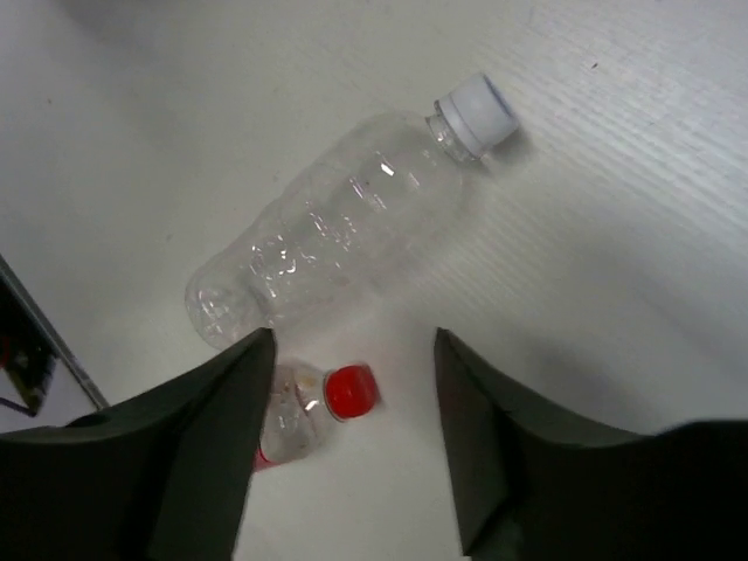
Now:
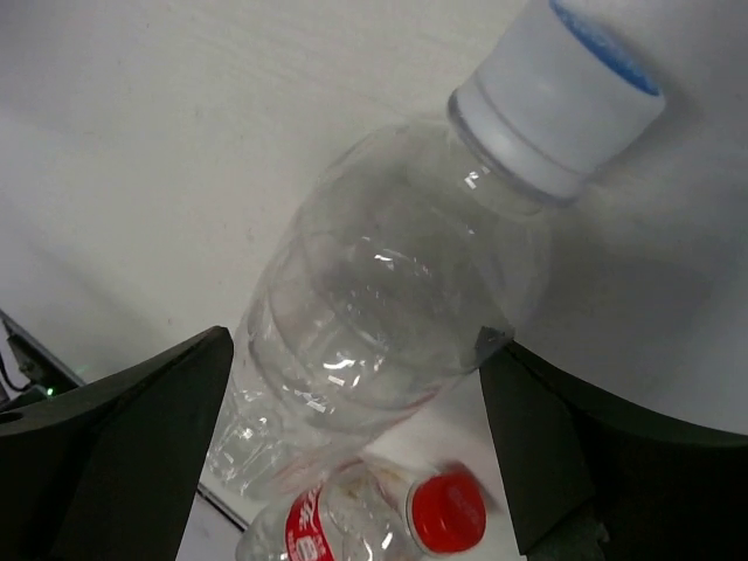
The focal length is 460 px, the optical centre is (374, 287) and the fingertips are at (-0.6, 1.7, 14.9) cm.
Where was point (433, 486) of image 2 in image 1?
[344, 371]
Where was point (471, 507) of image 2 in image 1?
[368, 388]
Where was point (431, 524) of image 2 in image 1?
[340, 393]
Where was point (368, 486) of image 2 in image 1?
[290, 391]
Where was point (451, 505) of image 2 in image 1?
[356, 380]
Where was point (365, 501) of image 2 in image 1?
[287, 401]
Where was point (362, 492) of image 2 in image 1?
[286, 394]
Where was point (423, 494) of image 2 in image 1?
[336, 376]
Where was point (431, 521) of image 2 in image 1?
[341, 391]
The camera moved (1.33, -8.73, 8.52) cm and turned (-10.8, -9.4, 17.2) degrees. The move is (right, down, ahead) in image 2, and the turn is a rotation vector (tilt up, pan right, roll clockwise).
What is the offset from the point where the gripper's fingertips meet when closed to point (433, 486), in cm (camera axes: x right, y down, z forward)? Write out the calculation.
Same point in image 1: (344, 371)
Lens distortion: small
With the camera's turn undone = (344, 371) rotated by (10.8, 9.4, -17.2) degrees = (432, 278)
Disparity in y = 278 - 486 = -208 px
Pixels from centre = 278 - 287 = -9 px
Depth = (focal length * move down - pixels from centre * move ahead) / disparity = (460 * (-8.73) - (-9) * 8.52) / (-208) = (-4015.8 - (-76.68)) / (-208) = -3939.12 / (-208) = 18.9 cm
Right of the camera = (x - centre x) * depth / focal length = (433 - 374) * 18.9 / 460 = 2.4 cm
Down from the camera = (y - centre y) * depth / focal length = (486 - 287) * 18.9 / 460 = 8.2 cm
From the fingertips = (right, down, depth) - fingertips = (2.4, 8.2, 18.9) - (-0.6, 1.7, 14.9) = (3.0, 6.5, 4.0) cm
Between the fingers? no
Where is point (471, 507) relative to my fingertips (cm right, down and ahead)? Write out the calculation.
Same point in image 1: (368, 388)
Lens distortion: small
With the camera's turn undone = (368, 388) rotated by (10.8, 9.4, -17.2) degrees = (460, 288)
Disparity in y = 288 - 507 = -219 px
Pixels from centre = 288 - 287 = 1 px
Depth = (focal length * move down - pixels from centre * move ahead) / disparity = (460 * (-8.73) - 1 * 8.52) / (-219) = (-4015.8 - 8.52) / (-219) = -4024.32 / (-219) = 18.4 cm
Right of the camera = (x - centre x) * depth / focal length = (471 - 374) * 18.4 / 460 = 3.9 cm
Down from the camera = (y - centre y) * depth / focal length = (507 - 287) * 18.4 / 460 = 8.8 cm
From the fingertips = (right, down, depth) - fingertips = (3.9, 8.8, 18.4) - (-0.6, 1.7, 14.9) = (4.5, 7.1, 3.5) cm
Between the fingers? no
